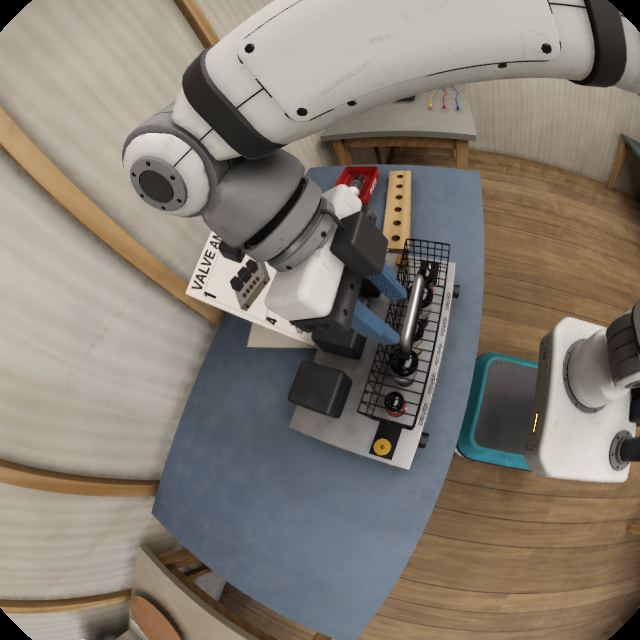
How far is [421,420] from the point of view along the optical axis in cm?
38.1

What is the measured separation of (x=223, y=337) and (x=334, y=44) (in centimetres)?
69.8

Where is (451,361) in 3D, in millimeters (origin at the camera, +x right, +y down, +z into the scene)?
(260, 82, 464)

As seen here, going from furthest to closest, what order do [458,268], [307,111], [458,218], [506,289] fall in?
1. [506,289]
2. [458,218]
3. [458,268]
4. [307,111]

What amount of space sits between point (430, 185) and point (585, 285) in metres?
1.340

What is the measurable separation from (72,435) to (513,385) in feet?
4.474

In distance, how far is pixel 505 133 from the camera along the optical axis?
4.702 feet

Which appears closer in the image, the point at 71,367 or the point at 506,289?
the point at 71,367

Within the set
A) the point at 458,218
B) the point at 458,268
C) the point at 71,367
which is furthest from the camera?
the point at 458,218

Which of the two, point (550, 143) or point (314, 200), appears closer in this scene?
point (314, 200)

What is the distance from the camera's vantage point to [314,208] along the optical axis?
0.481 ft

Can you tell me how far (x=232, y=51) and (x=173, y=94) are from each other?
65.6cm

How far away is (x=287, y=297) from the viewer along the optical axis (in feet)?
0.527

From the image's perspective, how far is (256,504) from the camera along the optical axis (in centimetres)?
45.4

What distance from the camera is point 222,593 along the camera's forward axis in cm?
87.3

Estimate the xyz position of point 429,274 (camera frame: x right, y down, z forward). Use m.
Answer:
(0.181, -0.075, 0.398)

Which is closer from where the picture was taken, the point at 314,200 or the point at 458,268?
the point at 314,200

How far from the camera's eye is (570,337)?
374mm

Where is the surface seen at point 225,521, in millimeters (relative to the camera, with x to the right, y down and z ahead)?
(-221, 471, 450)

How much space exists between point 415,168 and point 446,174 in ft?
0.363

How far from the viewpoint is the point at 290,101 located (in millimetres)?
73

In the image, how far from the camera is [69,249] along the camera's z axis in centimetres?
32.2

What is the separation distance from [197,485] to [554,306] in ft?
5.834
